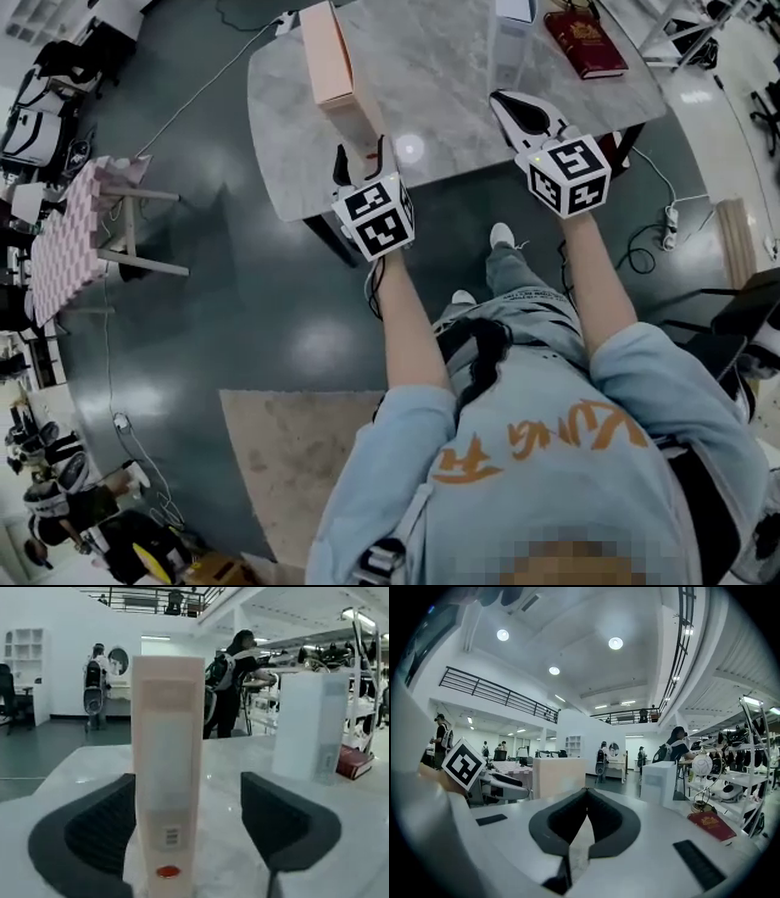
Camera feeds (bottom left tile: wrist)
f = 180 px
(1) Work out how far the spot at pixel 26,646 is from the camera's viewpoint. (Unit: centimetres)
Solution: 229.1 cm
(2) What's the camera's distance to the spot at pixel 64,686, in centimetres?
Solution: 299.3 cm
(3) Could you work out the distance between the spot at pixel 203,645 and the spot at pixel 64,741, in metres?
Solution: 5.424 m
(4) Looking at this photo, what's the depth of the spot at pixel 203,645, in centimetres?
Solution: 573.8 cm
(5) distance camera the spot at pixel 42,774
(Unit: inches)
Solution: 60.4 in
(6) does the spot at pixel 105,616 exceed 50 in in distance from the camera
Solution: Yes
